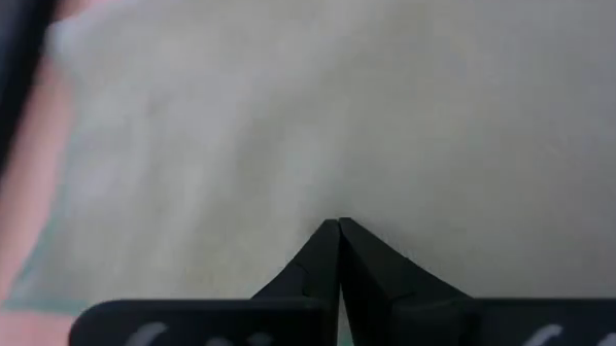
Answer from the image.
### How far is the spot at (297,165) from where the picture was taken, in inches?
Depth: 5 in.

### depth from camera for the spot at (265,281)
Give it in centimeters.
The spot at (265,281) sits about 13 cm away.

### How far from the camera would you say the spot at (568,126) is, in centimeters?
About 9 cm.

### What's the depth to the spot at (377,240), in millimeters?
86 mm.

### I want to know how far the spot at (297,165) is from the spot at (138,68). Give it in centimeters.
They're about 12 cm apart.

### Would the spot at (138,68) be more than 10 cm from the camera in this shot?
Yes.

